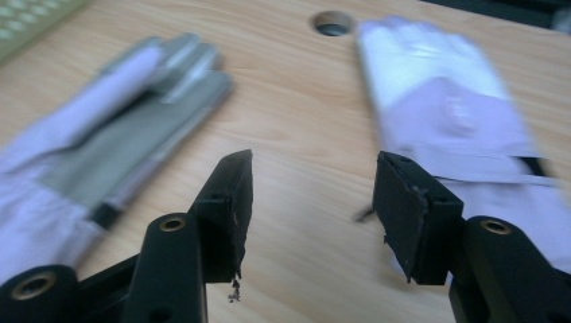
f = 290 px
**Question:** Please tell me the depth of the spot at pixel (x=333, y=89) as seen from the camera.
**Answer:** 0.273 meters

**Question:** What is the distance between the camera and the spot at pixel (x=393, y=80)?
**Answer:** 0.228 meters

**Question:** Would you say the spot at pixel (x=326, y=238) is behind the spot at pixel (x=111, y=41), depth-wise, from the camera's view?
**Answer:** no

**Question:** I need to know if the spot at pixel (x=407, y=308) is closer than 0.07 meters to the camera.
**Answer:** no

